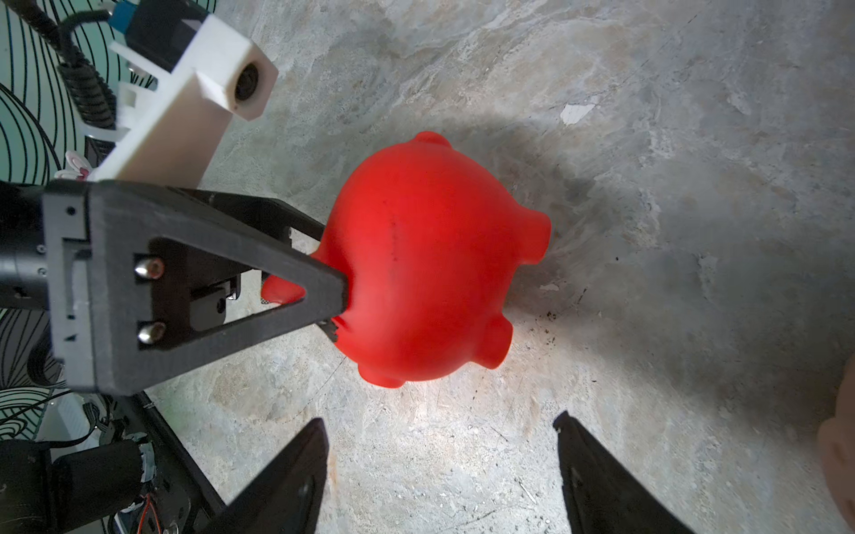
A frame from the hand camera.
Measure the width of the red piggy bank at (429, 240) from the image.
Probably around 3.4 in.
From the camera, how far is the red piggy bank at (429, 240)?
Approximately 4.8 in.
